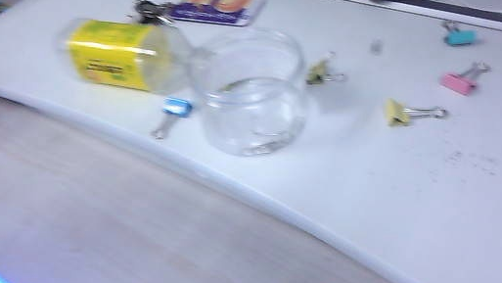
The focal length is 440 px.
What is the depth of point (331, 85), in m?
0.43
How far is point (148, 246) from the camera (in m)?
0.40
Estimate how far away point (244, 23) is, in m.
0.54
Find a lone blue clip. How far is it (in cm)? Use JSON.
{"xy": [175, 108], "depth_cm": 43.2}
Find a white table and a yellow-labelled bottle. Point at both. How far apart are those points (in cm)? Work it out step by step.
White table: pixel (477, 226), depth ≈ 30.5 cm
Yellow-labelled bottle: pixel (115, 53), depth ≈ 43.7 cm
Offset in the image plane ≈ 31.9 cm
Depth offset = 43.7 - 30.5 = 13.2 cm
Straight-line distance = √(offset in the image plane² + depth offset²) = √(31.9² + 13.2²) = 34.5 cm
